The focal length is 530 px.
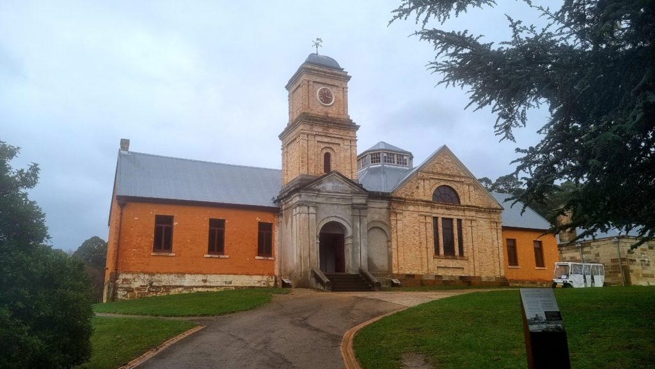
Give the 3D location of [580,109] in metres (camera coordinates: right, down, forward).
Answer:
(5.02, -1.48, 10.52)

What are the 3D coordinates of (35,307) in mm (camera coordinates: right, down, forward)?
(-5175, 2182, 9391)

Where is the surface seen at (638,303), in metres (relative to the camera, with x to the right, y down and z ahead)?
(7.76, 2.97, 13.21)

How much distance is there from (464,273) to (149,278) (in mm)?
17359

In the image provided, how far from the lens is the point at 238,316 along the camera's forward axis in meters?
17.1

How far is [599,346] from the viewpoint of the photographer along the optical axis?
31.7 feet

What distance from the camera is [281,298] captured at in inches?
832

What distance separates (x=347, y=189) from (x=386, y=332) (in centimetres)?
1522

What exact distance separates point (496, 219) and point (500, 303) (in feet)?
58.5

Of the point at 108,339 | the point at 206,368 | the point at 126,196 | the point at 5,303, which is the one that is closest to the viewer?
the point at 5,303

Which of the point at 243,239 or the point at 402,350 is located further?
the point at 243,239

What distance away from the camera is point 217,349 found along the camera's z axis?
12.4 meters

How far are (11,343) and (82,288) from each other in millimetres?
1932

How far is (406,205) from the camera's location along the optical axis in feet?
98.1

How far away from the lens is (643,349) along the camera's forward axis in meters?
9.18

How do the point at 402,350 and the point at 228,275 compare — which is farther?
the point at 228,275

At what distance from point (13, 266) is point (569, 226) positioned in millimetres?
10679

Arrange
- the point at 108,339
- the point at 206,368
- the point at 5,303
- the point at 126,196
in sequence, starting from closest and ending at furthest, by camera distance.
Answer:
the point at 5,303, the point at 206,368, the point at 108,339, the point at 126,196

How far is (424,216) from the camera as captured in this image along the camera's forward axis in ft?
99.6

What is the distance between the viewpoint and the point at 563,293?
17234 mm

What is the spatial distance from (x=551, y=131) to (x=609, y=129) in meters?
2.14

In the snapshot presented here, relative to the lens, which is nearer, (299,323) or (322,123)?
(299,323)

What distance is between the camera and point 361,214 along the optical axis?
28.0 metres
